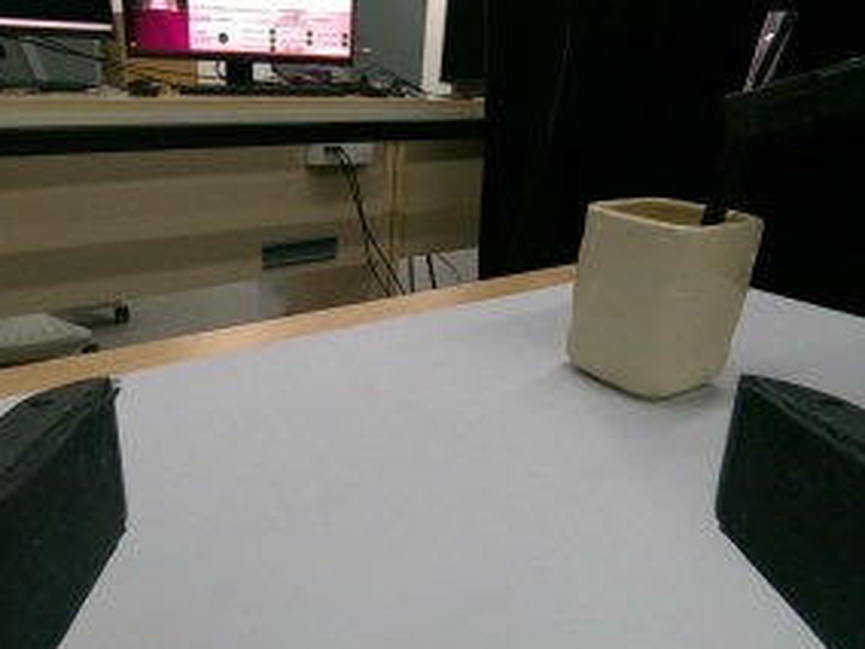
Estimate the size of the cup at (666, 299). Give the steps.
True span: about 9.5 cm
Opposite edges: (577, 282), (738, 314)
Span in the image = sqrt((738 - 577)^2 + (314 - 282)^2) = 164 px
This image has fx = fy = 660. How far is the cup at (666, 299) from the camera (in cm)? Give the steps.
Depth = focal length * true span / span in the image = 660 * 9.5 / 164 = 38.2 cm
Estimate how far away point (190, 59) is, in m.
1.665
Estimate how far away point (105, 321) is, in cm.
216.1
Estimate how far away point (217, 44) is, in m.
1.670
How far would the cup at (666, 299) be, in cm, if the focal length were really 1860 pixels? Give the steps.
Depth = focal length * true span / span in the image = 1860 * 9.5 / 164 = 107.7 cm
